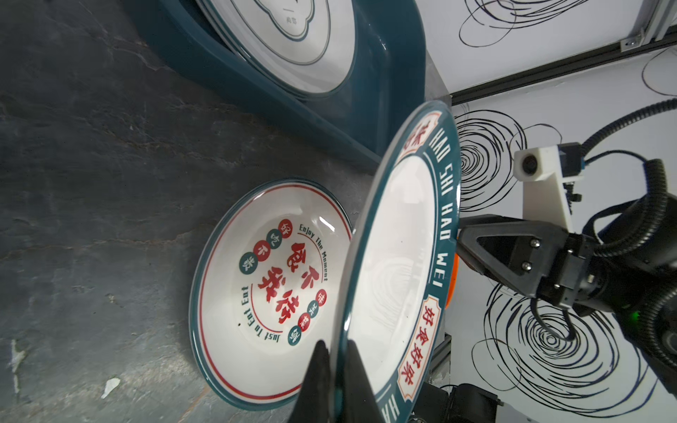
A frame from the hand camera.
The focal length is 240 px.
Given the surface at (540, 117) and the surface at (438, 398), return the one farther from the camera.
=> the surface at (540, 117)
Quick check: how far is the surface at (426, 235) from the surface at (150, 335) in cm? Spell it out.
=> twenty-one centimetres
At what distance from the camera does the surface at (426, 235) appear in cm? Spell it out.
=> nineteen centimetres
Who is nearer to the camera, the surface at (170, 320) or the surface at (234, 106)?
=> the surface at (170, 320)
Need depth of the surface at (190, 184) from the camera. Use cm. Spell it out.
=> eighteen centimetres
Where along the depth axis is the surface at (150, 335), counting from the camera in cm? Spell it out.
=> sixteen centimetres
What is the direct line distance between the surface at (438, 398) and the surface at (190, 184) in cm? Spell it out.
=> fifty-three centimetres
